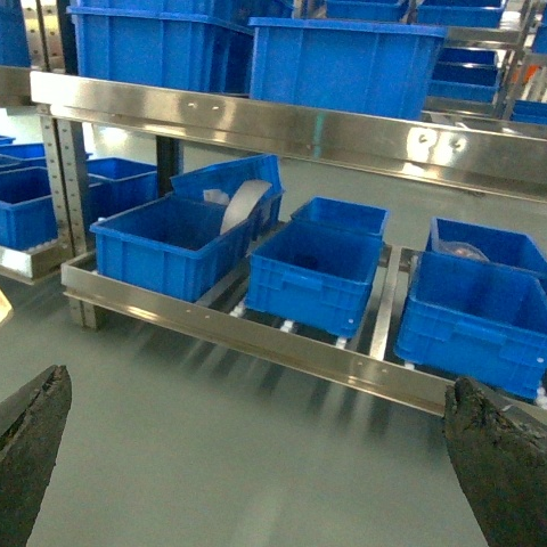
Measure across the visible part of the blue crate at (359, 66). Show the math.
True span ≈ 32.6 cm
Edge pixels: (254, 57), (430, 73)
Span in the image = √((430 - 254)² + (73 - 57)²) = 177 px
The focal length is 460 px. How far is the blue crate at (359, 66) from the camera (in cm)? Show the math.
Depth = focal length × true span / span in the image = 460 × 32.6 / 177 = 84.7 cm
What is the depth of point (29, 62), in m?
1.382
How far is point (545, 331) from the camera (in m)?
1.068
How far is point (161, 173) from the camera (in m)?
1.971
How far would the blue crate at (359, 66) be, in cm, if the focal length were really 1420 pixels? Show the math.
Depth = focal length × true span / span in the image = 1420 × 32.6 / 177 = 261.5 cm
